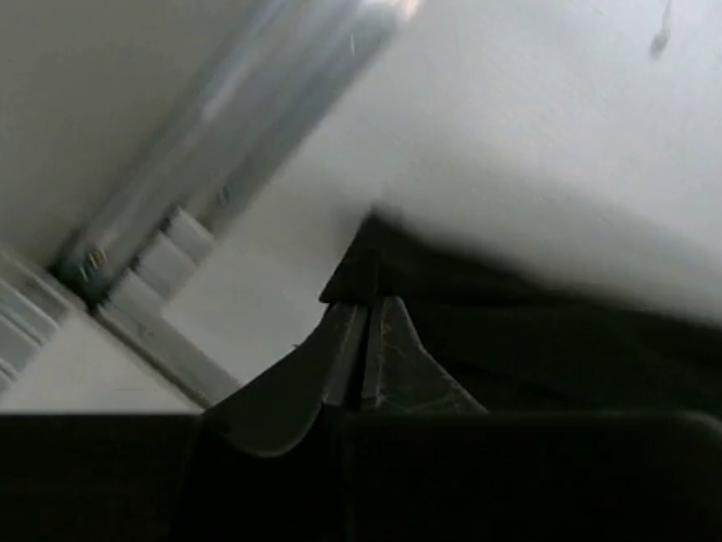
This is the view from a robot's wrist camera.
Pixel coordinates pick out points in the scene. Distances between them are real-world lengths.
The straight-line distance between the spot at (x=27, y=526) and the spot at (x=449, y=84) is two hundred eighty-six millimetres.
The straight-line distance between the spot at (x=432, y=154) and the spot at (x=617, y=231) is ninety-seven millimetres.
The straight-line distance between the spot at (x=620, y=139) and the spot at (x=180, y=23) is two hundred twenty-four millimetres.
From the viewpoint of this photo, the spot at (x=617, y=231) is three hundred six millimetres away.
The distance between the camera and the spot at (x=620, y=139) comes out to two hundred ninety-two millimetres.
